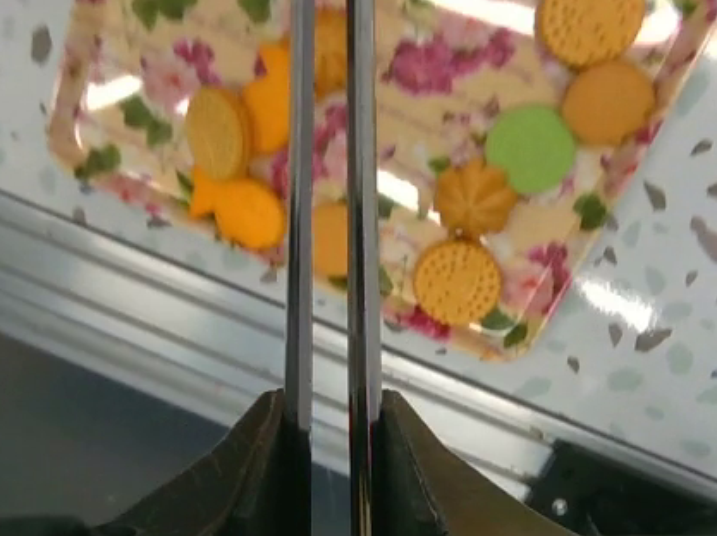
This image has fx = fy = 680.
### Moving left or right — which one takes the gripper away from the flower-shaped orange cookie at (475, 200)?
left

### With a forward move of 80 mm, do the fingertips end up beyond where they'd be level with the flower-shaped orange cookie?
No

